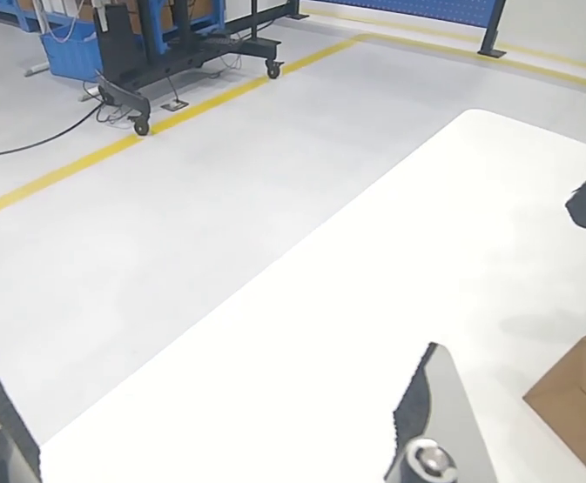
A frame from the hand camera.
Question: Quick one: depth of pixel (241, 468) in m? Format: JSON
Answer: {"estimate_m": 0.27}

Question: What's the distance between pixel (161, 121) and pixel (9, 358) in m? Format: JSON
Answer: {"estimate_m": 1.52}

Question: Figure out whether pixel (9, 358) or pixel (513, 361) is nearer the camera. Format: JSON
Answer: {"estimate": "pixel (513, 361)"}

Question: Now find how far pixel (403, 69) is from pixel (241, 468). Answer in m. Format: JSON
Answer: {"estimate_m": 2.90}

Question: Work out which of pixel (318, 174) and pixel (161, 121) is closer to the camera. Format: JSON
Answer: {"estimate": "pixel (318, 174)"}

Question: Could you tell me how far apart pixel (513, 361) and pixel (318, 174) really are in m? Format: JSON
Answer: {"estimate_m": 1.50}

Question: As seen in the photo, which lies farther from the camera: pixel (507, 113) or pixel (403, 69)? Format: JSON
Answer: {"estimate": "pixel (403, 69)"}

